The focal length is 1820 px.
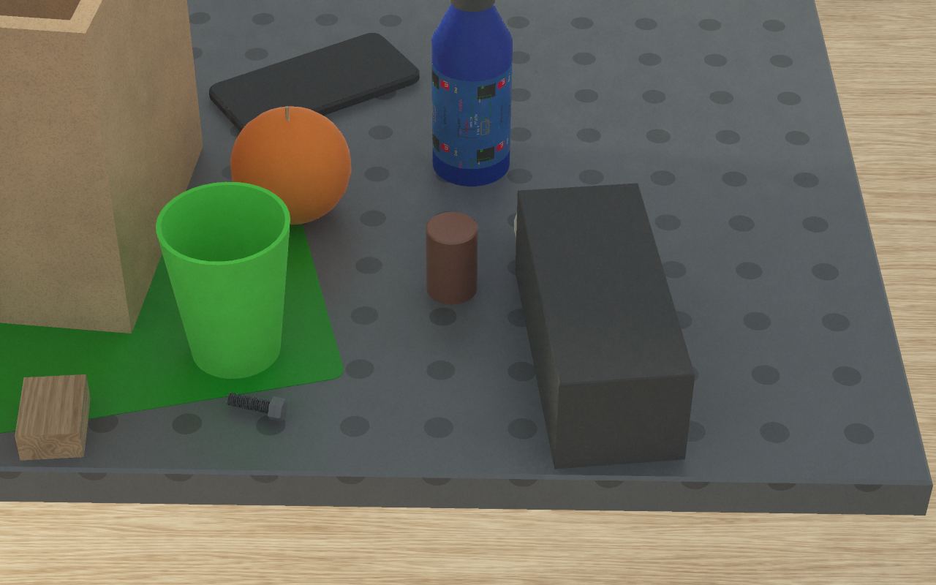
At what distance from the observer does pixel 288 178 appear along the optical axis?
1172mm

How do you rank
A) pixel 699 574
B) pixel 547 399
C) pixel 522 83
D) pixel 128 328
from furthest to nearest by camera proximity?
1. pixel 699 574
2. pixel 522 83
3. pixel 128 328
4. pixel 547 399

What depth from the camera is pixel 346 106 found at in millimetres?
1324

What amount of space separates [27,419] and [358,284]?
23.5 cm

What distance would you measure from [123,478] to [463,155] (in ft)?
1.104

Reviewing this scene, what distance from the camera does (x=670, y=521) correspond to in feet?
7.303

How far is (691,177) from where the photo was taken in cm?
126.5

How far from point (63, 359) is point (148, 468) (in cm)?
11.2

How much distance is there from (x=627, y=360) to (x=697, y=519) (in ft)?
4.085

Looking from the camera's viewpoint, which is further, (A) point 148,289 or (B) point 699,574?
(B) point 699,574

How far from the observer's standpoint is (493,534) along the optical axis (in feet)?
7.245

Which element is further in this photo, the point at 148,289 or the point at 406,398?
the point at 148,289

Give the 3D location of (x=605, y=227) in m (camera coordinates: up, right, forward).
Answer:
(0.040, 0.084, 1.113)

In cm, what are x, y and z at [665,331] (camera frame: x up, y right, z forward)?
(-2.2, 11.3, 104.1)

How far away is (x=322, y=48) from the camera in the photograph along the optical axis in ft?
4.499

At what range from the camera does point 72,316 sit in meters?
1.134

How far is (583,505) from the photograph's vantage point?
1.062 m

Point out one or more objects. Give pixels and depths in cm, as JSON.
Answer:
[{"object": "cup", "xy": [232, 292], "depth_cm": 105.1}, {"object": "phone", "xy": [317, 80], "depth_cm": 133.9}]
